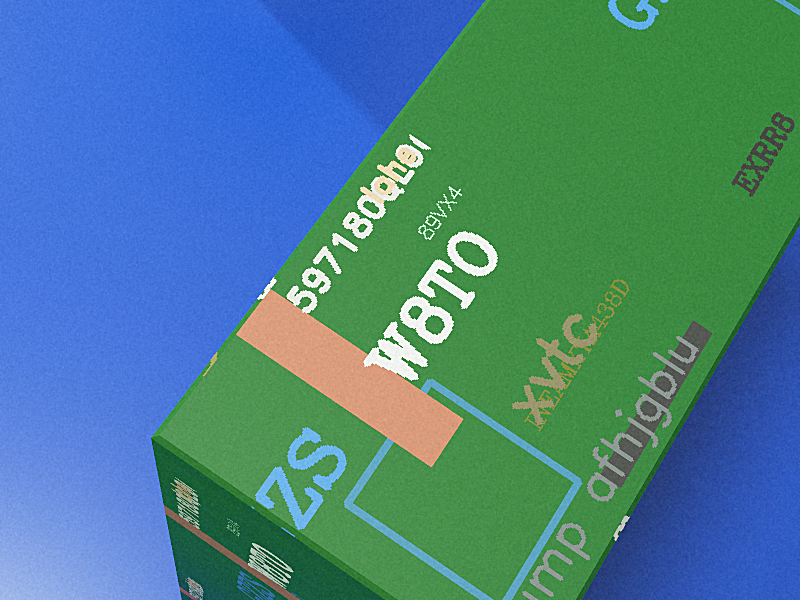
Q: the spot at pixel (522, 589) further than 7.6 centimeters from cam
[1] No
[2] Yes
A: 2
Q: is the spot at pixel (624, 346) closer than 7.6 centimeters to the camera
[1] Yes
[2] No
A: 2
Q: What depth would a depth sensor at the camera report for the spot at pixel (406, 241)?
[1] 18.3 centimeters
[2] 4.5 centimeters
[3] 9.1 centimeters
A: 1
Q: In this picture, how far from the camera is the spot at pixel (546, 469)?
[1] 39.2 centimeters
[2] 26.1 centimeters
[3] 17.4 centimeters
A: 3
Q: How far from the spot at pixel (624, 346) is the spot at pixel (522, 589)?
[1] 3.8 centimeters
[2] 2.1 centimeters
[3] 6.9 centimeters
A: 1
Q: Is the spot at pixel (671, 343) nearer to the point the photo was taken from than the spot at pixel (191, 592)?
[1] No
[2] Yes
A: 2
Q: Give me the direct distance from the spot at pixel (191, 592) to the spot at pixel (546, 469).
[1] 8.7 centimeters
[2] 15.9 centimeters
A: 2
